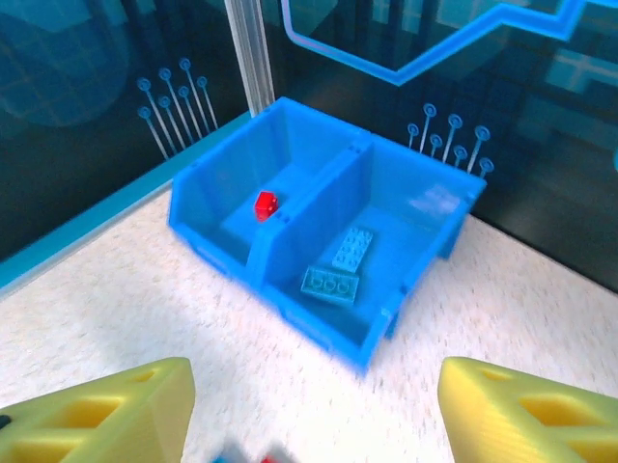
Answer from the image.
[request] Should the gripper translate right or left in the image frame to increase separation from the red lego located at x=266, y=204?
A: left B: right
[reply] B
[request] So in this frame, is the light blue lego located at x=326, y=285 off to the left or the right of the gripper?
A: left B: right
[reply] B
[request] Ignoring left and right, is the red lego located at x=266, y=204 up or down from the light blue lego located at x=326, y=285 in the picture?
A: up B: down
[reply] A
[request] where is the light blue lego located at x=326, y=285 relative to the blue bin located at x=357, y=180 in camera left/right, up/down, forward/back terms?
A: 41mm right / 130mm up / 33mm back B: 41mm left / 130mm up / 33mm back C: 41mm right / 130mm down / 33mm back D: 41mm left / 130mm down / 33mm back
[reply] D
